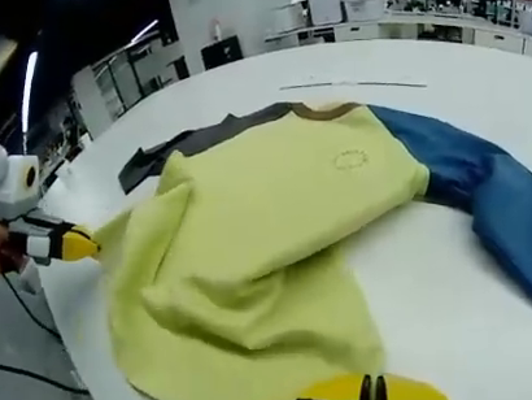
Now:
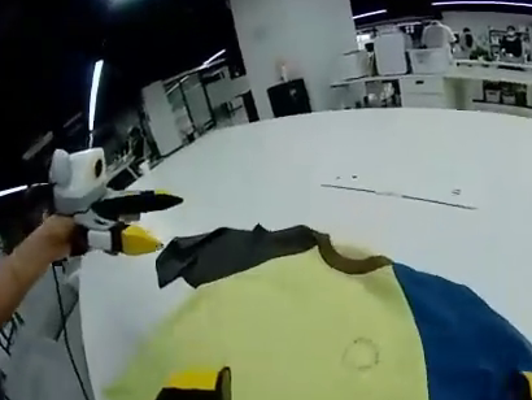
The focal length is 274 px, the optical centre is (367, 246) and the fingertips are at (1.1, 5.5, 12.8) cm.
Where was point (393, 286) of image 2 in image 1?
[369, 117]
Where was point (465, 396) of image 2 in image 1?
[454, 168]
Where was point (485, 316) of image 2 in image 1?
[454, 129]
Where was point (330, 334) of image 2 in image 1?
[317, 154]
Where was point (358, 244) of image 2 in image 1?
[330, 101]
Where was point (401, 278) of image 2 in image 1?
[375, 111]
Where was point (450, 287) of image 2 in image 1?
[419, 118]
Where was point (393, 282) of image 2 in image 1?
[369, 115]
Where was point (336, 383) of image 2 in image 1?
[330, 179]
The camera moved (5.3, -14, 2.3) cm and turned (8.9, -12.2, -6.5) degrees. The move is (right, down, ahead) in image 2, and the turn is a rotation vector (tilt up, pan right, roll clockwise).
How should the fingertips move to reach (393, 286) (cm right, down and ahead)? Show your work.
Match in image 1: (369, 117)
Lens distortion: too large to triangulate
Estimated depth: about 28.3 cm
Right of the camera = (x - centre x) * depth / focal length = (393 - 367) * 28.3 / 274 = 2.7 cm
Down from the camera = (y - centre y) * depth / focal length = (286 - 246) * 28.3 / 274 = 4.1 cm
From the fingertips = (right, down, depth) - fingertips = (2.7, 4.1, 28.3) - (1.1, 5.5, 12.8) = (1.6, -1.4, 15.5) cm
If I closed now, would that point be between the fingertips? no
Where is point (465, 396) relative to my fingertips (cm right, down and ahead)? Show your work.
Match in image 1: (454, 168)
Lens distortion: too large to triangulate
Estimated depth: about 18.1 cm
Right of the camera: about 7.6 cm
Down from the camera: about 11.7 cm
From the fingertips = (right, down, depth) - fingertips = (7.6, 11.7, 18.1) - (1.1, 5.5, 12.8) = (6.5, 6.2, 5.3) cm
If I closed now, would that point be between the fingertips? no
